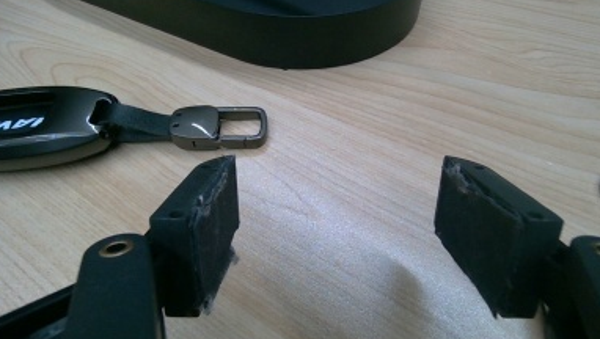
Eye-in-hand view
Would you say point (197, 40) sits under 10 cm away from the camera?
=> No.
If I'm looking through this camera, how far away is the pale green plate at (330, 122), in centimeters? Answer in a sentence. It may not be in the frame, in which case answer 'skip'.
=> skip
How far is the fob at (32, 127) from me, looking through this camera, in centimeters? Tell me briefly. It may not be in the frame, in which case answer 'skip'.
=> About 14.6 cm from the camera.
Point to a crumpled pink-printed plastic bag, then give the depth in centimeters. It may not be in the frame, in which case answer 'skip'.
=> skip
